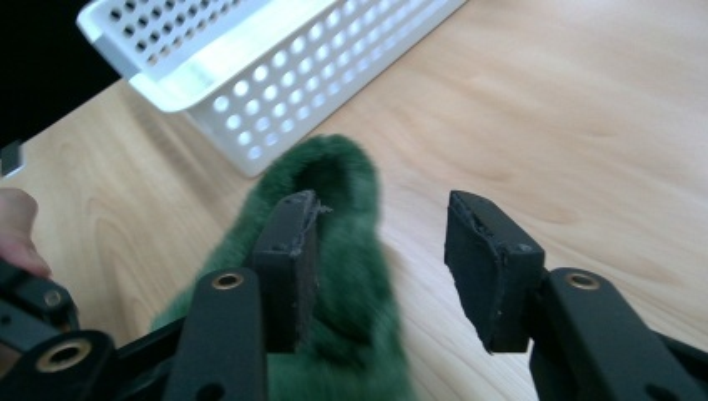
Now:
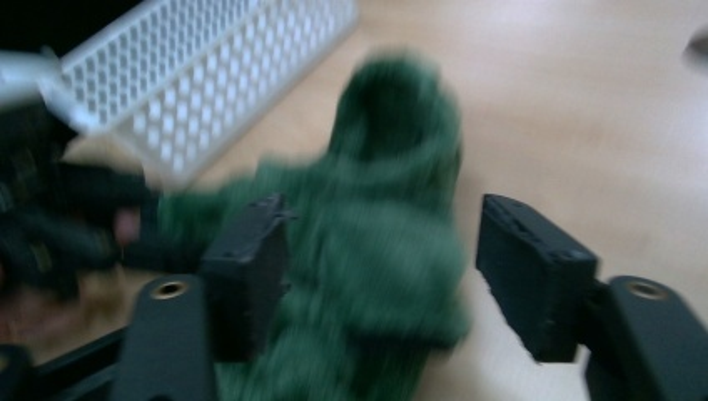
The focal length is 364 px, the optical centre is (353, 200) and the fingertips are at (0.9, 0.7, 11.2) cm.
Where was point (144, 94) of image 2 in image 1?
[230, 66]
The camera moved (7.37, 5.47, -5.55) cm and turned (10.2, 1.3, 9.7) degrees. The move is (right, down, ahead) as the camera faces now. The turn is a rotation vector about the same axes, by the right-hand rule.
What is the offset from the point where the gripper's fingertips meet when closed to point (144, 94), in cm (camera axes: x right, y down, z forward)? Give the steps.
Match in image 1: (230, 66)
Lens distortion: small
Without the rotation = (230, 66) rotated by (-10.2, -1.3, -9.7) degrees = (211, 157)
Parallax in x = 211 - 144 = 67 px
Pixels from centre = 211 - 353 = -142 px
Depth = (focal length * move right - pixels from centre * move ahead) / parallax = (364 * 7.37 - (-142) * (-5.55)) / 67 = (2682.68 - 788.1) / 67 = 1894.58 / 67 = 28.3 cm
Right of the camera = (x - centre x) * depth / focal length = (144 - 353) * 28.3 / 364 = -16.2 cm
Down from the camera = (y - centre y) * depth / focal length = (94 - 200) * 28.3 / 364 = -8.2 cm
From the fingertips = (right, down, depth) - fingertips = (-16.2, -8.2, 28.3) - (0.9, 0.7, 11.2) = (-17.1, -8.9, 17.1) cm
Between the fingers? no
